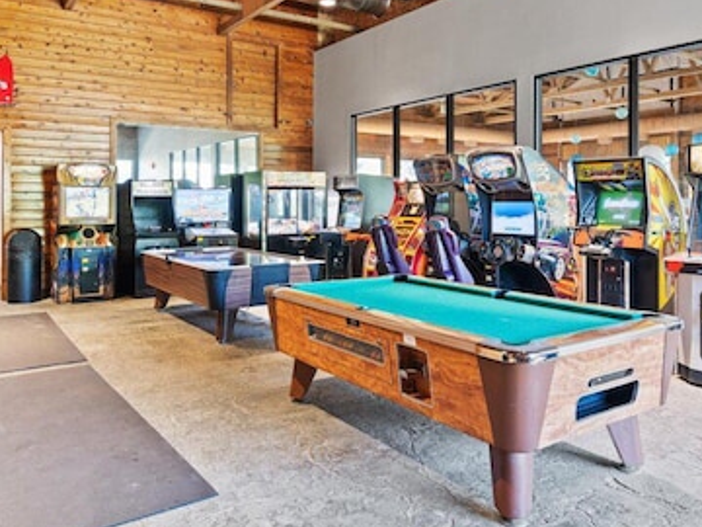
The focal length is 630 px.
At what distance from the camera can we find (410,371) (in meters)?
3.03

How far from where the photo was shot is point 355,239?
29.2 ft

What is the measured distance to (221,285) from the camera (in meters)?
5.47

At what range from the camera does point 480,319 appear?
3.14m

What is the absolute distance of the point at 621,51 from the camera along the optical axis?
5999mm

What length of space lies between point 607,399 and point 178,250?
5.50 meters

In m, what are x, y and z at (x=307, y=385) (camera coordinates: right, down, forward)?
(-0.27, 0.75, 4.03)

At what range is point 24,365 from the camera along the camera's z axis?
16.4ft

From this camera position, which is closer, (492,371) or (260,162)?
(492,371)

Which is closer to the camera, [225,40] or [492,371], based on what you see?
[492,371]

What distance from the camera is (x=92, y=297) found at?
8223mm

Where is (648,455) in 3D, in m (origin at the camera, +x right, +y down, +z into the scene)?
(1.49, 0.95, 3.22)

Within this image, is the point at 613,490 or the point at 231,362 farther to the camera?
the point at 231,362

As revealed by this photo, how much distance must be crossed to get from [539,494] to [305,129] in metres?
8.67

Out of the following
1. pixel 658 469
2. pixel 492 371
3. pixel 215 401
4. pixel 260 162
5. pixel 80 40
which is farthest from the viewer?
pixel 260 162

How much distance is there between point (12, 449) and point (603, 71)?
606 centimetres

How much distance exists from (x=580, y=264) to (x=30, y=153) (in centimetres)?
709

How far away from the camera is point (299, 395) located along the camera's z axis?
4045mm

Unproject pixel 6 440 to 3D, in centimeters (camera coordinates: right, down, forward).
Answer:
(-185, 93, 350)

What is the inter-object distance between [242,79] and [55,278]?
4.18 meters

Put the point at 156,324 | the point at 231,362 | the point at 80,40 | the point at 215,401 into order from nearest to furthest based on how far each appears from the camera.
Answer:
the point at 215,401 < the point at 231,362 < the point at 156,324 < the point at 80,40

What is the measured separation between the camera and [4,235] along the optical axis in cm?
822

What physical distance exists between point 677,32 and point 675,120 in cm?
87
